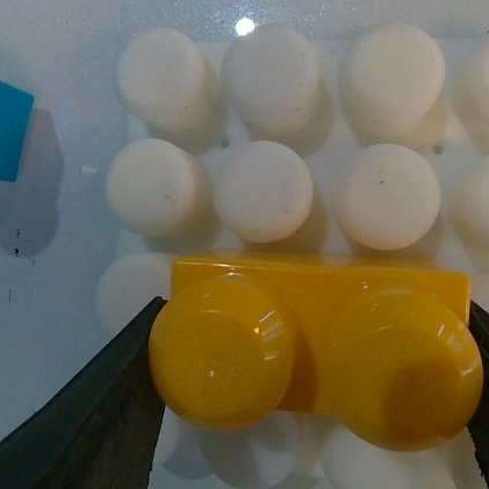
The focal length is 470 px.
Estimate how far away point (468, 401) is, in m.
0.07
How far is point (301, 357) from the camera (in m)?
0.09
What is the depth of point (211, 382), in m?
0.08
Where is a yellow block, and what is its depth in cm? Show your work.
Location: (362, 340)
Opposite edges: (152, 332), (480, 361)
Span in pixels = sqrt((480 - 152)^2 + (361 - 332)^2) = 329 px
Actual span: about 5.6 cm
Distance from the camera = focal length * actual span / span in pixels = 470 * 5.6 / 329 = 8.0 cm
